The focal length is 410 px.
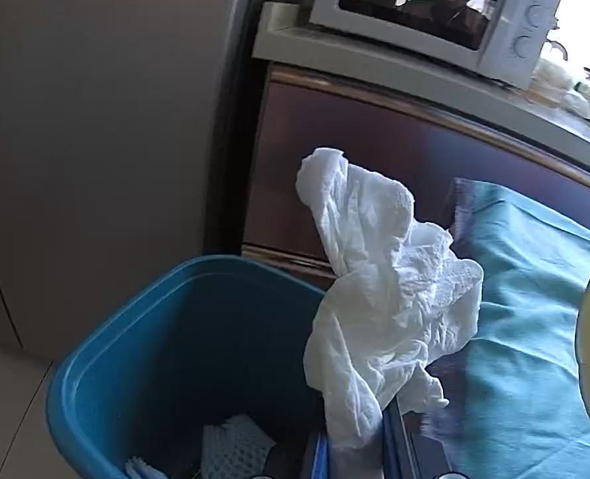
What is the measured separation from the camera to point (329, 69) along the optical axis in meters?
0.55

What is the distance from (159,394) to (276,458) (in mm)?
257

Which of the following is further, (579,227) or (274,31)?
(274,31)

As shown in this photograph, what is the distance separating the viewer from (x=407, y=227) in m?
0.13

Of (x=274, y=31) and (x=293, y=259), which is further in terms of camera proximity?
(x=293, y=259)

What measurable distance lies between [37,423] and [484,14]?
1.29m

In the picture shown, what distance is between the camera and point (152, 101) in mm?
508

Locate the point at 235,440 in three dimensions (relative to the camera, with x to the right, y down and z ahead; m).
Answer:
(-0.057, 0.171, 0.319)

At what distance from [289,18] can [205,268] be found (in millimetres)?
528

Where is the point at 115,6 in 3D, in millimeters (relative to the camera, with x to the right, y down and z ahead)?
(-245, -314, 436)

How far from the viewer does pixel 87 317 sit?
0.74 metres

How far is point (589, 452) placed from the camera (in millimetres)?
148

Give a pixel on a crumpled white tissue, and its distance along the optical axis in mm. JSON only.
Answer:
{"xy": [383, 313], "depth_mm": 117}

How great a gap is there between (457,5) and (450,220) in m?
0.47

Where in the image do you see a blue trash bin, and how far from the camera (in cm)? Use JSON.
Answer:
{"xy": [140, 366], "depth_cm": 27.1}

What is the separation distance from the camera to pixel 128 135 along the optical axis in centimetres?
53.7

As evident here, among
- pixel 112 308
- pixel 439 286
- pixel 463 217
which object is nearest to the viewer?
pixel 439 286

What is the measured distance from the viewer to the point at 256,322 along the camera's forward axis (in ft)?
1.05

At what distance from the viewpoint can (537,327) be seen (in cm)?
22.7
